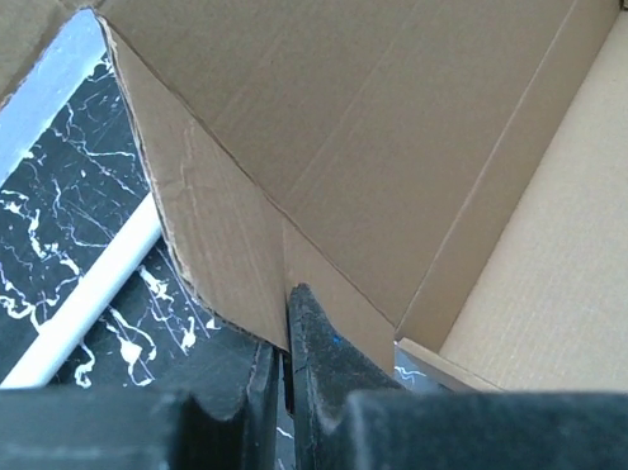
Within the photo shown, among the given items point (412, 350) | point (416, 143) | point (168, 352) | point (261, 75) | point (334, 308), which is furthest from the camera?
point (168, 352)

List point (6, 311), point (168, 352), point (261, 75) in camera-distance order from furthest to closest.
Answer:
point (6, 311) → point (168, 352) → point (261, 75)

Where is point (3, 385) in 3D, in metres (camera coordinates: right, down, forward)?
(-0.221, 0.107, 0.381)

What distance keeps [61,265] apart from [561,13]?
1.284ft

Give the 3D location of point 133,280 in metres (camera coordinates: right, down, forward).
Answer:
(-0.134, 0.034, 0.403)

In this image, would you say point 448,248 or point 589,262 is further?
point 589,262

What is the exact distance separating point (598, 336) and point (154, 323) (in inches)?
10.76

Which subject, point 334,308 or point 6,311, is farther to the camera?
point 6,311

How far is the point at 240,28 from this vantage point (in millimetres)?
125

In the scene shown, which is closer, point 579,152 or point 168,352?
point 579,152

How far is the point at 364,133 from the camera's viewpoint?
0.175 metres

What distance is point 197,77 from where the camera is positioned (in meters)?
0.121

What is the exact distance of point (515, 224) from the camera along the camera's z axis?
308 mm

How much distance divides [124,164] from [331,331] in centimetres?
39.7

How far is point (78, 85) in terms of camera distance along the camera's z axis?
20.75 inches

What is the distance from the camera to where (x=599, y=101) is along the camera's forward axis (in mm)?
318

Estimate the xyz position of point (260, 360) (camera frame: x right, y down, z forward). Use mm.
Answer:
(-9, 20, 89)

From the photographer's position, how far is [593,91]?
0.321 m

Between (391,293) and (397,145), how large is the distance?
6.4cm

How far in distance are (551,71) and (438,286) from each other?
0.411 ft

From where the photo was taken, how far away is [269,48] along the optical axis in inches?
5.25

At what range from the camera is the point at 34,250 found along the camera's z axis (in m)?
0.459

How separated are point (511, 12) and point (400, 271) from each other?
0.380 ft
